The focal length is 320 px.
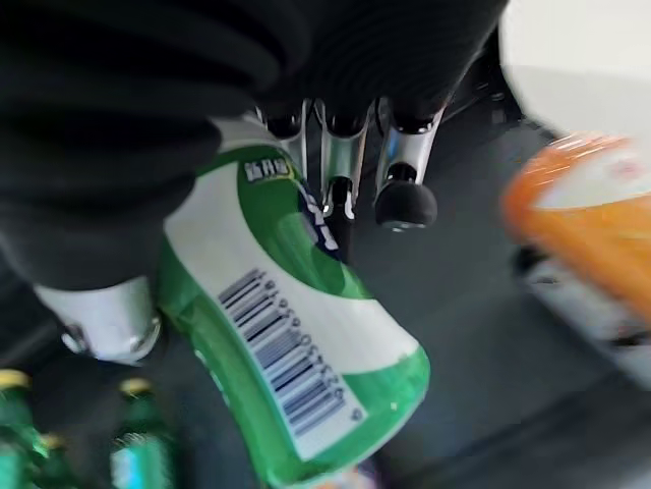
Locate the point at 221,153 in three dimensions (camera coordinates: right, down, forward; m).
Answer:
(-0.023, -0.028, 0.083)

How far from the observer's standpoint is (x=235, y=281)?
8.1cm

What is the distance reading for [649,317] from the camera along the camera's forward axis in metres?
0.200

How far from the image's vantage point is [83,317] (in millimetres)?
75

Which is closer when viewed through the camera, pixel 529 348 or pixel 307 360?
pixel 307 360

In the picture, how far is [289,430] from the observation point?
7.2 cm

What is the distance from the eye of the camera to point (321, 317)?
78 mm

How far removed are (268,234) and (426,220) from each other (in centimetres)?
6.7

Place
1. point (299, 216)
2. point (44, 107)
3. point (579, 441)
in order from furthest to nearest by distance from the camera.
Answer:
point (579, 441) → point (299, 216) → point (44, 107)

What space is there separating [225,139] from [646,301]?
254 millimetres

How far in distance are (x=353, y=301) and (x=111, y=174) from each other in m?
0.058

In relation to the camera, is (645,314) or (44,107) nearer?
(44,107)

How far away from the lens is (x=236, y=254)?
8.2 centimetres

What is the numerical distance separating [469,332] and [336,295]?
0.319m

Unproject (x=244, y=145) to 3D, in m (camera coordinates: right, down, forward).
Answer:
(-0.018, -0.032, 0.089)

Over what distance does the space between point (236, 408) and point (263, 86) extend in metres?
0.071

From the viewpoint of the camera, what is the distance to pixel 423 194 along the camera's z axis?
0.123m

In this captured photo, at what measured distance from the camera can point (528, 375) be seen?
1.006 ft

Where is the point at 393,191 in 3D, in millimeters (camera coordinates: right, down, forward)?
(32, -27, 125)

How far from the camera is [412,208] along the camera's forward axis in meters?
0.121

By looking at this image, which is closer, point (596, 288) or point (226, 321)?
point (226, 321)

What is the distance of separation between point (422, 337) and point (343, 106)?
0.999 feet

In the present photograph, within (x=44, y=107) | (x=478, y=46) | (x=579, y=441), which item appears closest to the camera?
(x=44, y=107)
